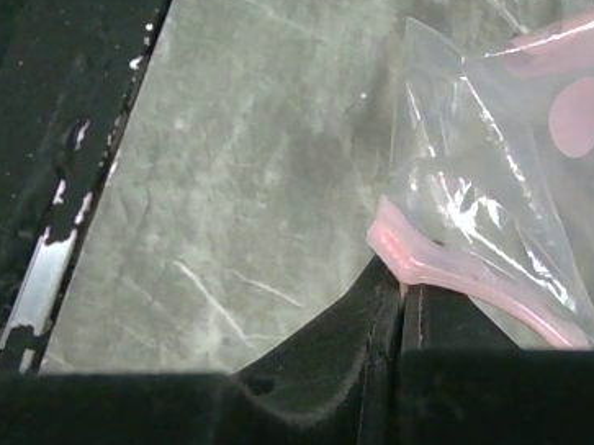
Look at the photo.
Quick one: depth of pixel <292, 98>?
11.1 inches
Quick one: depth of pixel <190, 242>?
10.5 inches
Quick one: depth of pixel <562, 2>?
12.8 inches
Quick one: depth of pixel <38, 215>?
9.9 inches
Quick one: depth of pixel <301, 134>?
11.1 inches
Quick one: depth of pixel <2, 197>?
9.8 inches
